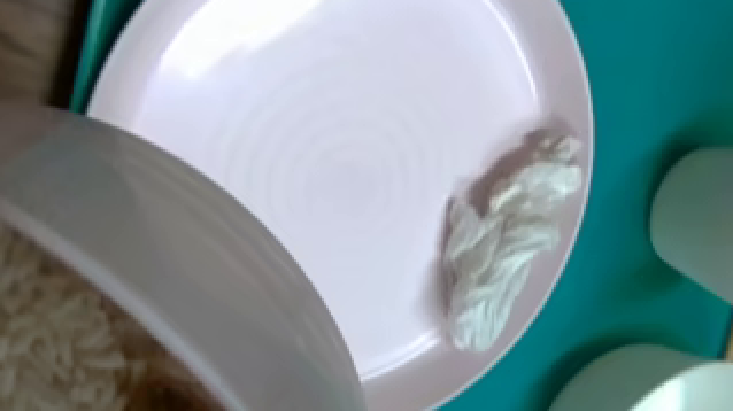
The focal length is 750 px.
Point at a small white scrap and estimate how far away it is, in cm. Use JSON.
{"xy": [497, 239], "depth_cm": 27.8}
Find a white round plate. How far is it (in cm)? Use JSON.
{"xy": [345, 58], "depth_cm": 24.2}
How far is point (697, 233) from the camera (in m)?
0.308
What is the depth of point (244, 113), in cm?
23.4
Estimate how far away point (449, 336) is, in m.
0.293
